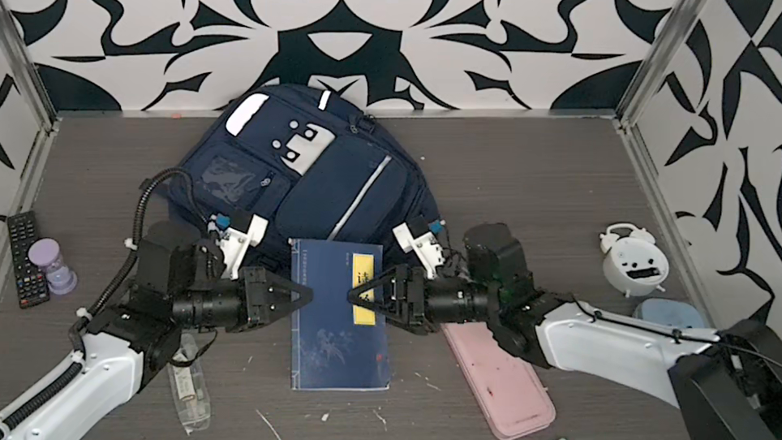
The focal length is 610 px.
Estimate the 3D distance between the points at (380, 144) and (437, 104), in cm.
23.2
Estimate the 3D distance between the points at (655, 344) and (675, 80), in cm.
79.5
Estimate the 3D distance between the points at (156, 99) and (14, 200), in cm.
33.6
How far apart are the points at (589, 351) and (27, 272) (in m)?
0.829
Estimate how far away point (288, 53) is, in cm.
118.0
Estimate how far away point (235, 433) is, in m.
0.856
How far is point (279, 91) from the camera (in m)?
1.201
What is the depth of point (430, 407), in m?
0.879
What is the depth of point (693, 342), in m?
0.514
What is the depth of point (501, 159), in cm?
118.9
